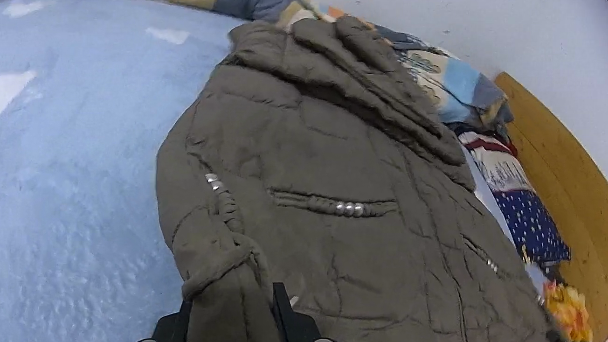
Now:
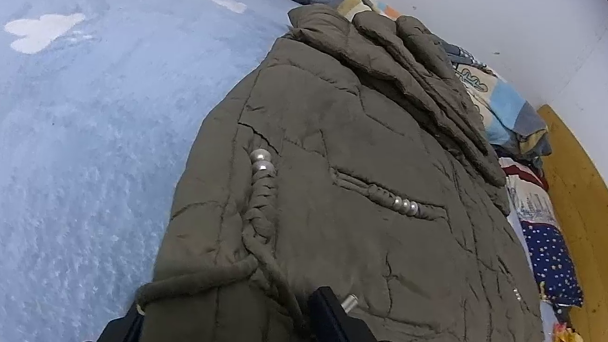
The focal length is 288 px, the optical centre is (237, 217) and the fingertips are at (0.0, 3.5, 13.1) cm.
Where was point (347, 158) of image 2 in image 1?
[284, 176]
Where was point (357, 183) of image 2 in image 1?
[296, 198]
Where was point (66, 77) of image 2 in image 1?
[26, 139]
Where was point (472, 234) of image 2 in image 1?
[429, 220]
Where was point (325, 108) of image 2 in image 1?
[261, 130]
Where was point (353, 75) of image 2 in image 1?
[291, 89]
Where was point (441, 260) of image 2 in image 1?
[393, 252]
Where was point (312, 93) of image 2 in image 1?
[247, 118]
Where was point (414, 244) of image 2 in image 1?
[362, 243]
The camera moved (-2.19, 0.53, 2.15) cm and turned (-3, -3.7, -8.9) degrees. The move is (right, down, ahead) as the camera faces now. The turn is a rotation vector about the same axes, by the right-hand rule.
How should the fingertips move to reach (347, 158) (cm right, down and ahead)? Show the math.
In image 1: (284, 176)
Lens distortion: too large to triangulate
Depth ≈ 17.2 cm
Right of the camera ≈ 7.1 cm
Down from the camera ≈ -3.7 cm
Offset = (right, down, depth) − fingertips = (7.1, -3.7, 17.2) − (0.0, 3.5, 13.1) = (7.1, -7.2, 4.1) cm
Is that point where the fingertips would close? no
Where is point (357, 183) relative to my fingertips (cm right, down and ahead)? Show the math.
In image 1: (296, 198)
Lens distortion: too large to triangulate
Depth ≈ 16.3 cm
Right of the camera ≈ 7.3 cm
Down from the camera ≈ -2.1 cm
Offset = (right, down, depth) − fingertips = (7.3, -2.1, 16.3) − (0.0, 3.5, 13.1) = (7.3, -5.6, 3.2) cm
Is that point where the fingertips would close? no
